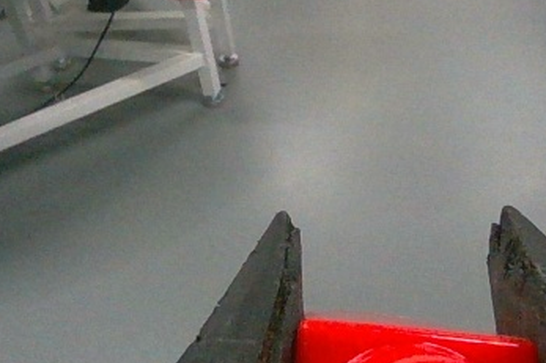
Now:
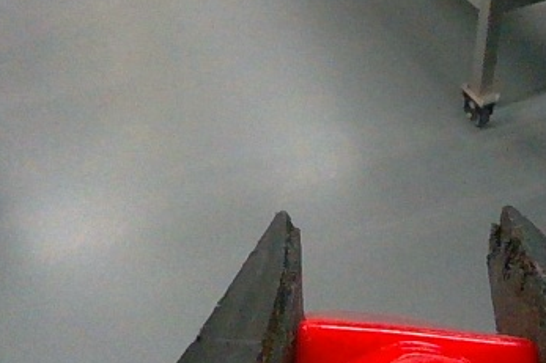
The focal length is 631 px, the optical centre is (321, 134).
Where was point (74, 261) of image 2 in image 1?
[327, 178]
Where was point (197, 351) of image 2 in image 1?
on the gripper
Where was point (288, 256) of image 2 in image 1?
on the gripper
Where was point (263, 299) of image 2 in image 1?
on the gripper
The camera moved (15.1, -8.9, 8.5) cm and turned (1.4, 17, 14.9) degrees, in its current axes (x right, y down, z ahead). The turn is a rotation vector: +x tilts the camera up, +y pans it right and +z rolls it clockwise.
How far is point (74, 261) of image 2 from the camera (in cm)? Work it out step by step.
Match in image 1: (327, 178)
Lens distortion: small
Corrected for the turn = (327, 178) rotated by (-1.4, -17, -14.9) degrees = (151, 217)
Parallax in x = 151 - 74 = 77 px
Pixels from centre = 151 - 321 = -170 px
Depth = (focal length * move right - pixels from centre * move ahead) / parallax = (631 * 15.1 - (-170) * 8.5) / 77 = (9528.1 - (-1445)) / 77 = 10973.1 / 77 = 142.5 cm
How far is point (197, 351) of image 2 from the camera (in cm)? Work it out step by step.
Match in image 1: it moves with the camera, so can't triangulate
Depth ≈ 6.9 cm
